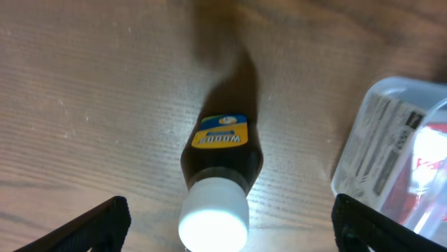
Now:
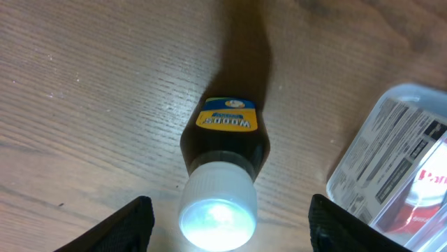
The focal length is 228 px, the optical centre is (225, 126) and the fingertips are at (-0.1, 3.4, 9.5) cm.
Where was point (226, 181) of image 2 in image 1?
[217, 195]
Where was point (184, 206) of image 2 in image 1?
[181, 221]
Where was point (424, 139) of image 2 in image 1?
[406, 130]
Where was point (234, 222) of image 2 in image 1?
[227, 231]
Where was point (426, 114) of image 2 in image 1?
[405, 106]
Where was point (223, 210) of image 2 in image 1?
[217, 221]
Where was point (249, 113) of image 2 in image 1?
[241, 127]
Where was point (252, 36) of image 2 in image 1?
[235, 56]
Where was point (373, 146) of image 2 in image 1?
[365, 141]
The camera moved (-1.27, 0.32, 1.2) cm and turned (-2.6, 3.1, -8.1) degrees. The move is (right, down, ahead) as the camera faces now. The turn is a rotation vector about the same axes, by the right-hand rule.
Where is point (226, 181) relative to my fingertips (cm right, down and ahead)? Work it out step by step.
Same point in image 1: (217, 195)
Lens distortion: small
Corrected for the turn = (217, 195) rotated by (2.6, -3.1, 8.1) degrees = (196, 182)
Disparity in x = 196 - 226 = -30 px
Pixels from centre = 196 - 225 = -29 px
Depth = (focal length * move right - pixels from centre * move ahead) / disparity = (228 * (-1.27) - (-29) * 1.2) / (-30) = (-289.56 - (-34.8)) / (-30) = -254.76 / (-30) = 8.5 cm
Right of the camera = (x - centre x) * depth / focal length = (226 - 225) * 8.5 / 228 = 0.0 cm
Down from the camera = (y - centre y) * depth / focal length = (181 - 126) * 8.5 / 228 = 2.1 cm
Offset = (right, down, depth) - fingertips = (0.0, 2.1, 8.5) - (-0.1, 3.4, 9.5) = (0.1, -1.3, -1.0) cm
Is that point where the fingertips would close? maybe
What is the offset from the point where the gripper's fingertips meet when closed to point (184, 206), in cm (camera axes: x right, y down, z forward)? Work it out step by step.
Same point in image 1: (181, 221)
Lens distortion: small
Corrected for the turn = (181, 221) rotated by (2.6, -3.1, 8.1) degrees = (157, 202)
Disparity in x = 157 - 184 = -27 px
Pixels from centre = 157 - 225 = -68 px
Depth = (focal length * move right - pixels from centre * move ahead) / disparity = (228 * (-1.27) - (-68) * 1.2) / (-27) = (-289.56 - (-81.6)) / (-27) = -207.96 / (-27) = 7.7 cm
Right of the camera = (x - centre x) * depth / focal length = (184 - 225) * 7.7 / 228 = -1.4 cm
Down from the camera = (y - centre y) * depth / focal length = (206 - 126) * 7.7 / 228 = 2.7 cm
Offset = (right, down, depth) - fingertips = (-1.4, 2.7, 7.7) - (-0.1, 3.4, 9.5) = (-1.3, -0.7, -1.8) cm
Is that point where the fingertips would close? maybe
